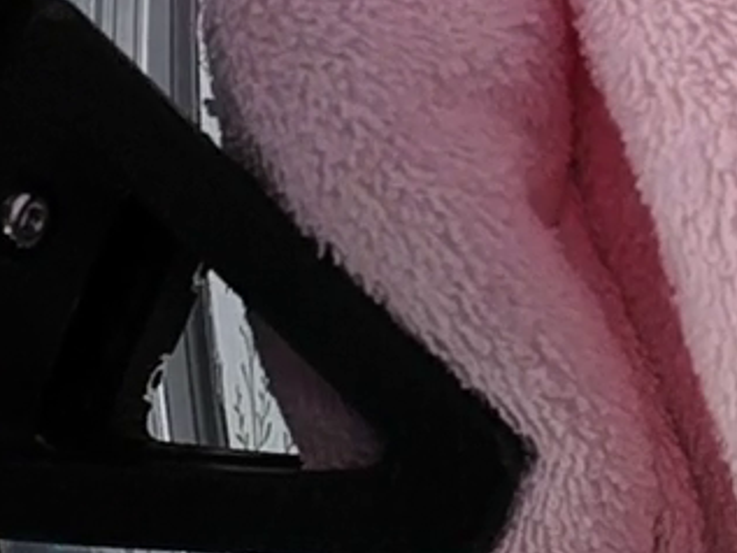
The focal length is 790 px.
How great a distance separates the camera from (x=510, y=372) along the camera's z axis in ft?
0.269

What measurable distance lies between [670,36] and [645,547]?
0.055 metres

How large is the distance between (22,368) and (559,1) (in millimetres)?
76

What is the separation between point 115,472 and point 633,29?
7.4 centimetres

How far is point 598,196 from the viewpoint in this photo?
9.0 centimetres

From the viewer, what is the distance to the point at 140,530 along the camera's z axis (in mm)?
83

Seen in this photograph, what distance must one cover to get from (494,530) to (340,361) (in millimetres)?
25

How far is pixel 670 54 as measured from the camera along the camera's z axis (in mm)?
77

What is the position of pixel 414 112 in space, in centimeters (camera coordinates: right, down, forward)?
(0.5, -1.7, 8.1)

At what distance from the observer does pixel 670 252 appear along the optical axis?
0.081 m

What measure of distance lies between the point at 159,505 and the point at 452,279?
40 millimetres

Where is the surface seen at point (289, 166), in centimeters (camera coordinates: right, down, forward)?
(-0.8, -1.2, 8.3)

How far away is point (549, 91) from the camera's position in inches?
3.42

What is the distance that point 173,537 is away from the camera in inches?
3.27

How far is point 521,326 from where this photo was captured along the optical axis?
3.20 inches

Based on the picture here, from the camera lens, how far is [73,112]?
82 mm

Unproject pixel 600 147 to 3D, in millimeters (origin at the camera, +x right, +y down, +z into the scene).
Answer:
(27, -15, 89)

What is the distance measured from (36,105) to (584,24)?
63mm
